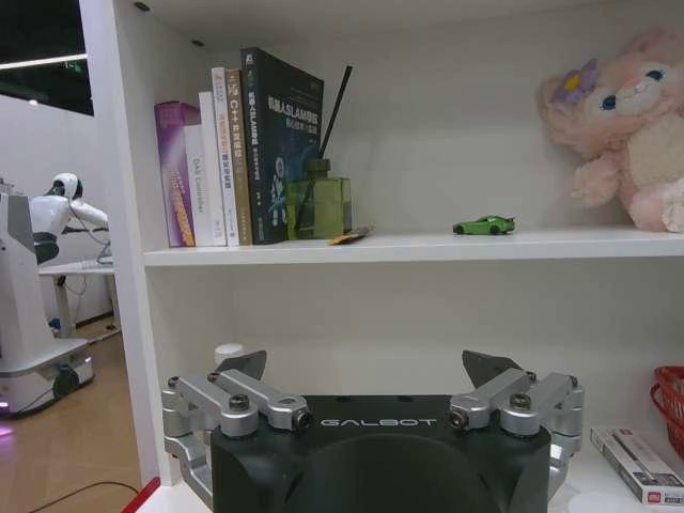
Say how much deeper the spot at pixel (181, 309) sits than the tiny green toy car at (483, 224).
~86 mm
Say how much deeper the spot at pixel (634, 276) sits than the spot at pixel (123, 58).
~127 mm
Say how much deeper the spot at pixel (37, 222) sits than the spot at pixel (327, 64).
~1866 mm
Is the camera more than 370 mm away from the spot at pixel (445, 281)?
yes
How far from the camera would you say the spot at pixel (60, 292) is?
~3317 mm
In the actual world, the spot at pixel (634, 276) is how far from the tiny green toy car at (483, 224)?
~303 mm
